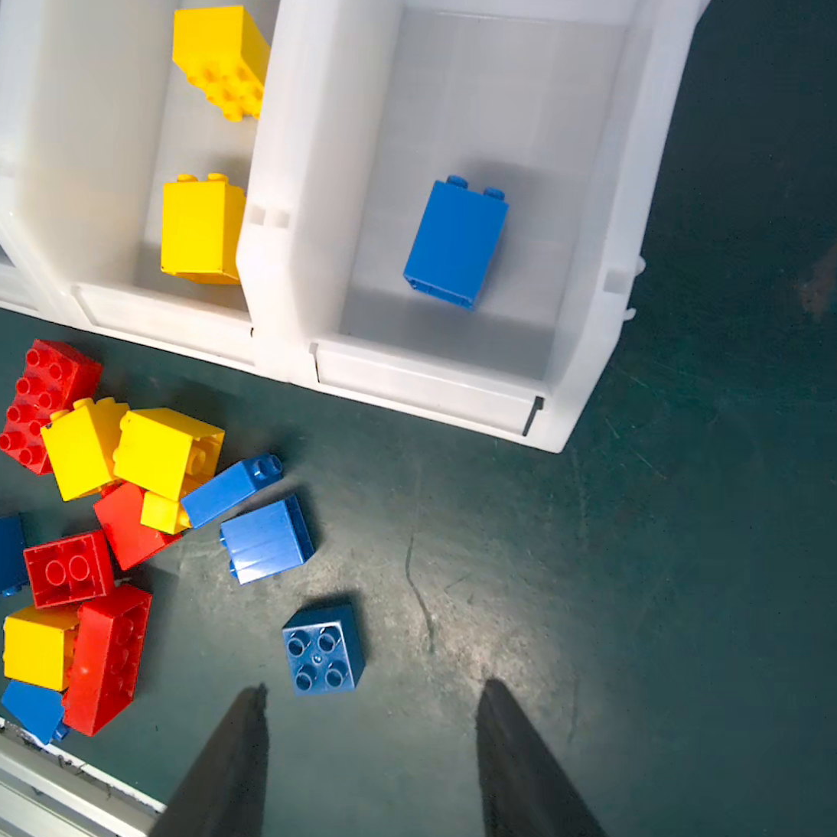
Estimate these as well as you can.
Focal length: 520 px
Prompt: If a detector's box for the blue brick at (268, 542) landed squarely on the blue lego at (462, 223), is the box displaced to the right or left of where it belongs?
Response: Right

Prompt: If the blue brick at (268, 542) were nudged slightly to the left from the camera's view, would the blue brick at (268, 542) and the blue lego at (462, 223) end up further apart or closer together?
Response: Further apart

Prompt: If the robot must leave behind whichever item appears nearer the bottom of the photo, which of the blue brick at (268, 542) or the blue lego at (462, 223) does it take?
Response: The blue lego

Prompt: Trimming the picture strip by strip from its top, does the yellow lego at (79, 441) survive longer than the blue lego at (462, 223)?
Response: Yes

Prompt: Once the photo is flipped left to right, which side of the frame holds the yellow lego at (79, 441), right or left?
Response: Right

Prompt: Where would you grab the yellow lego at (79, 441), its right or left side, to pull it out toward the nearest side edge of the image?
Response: Left

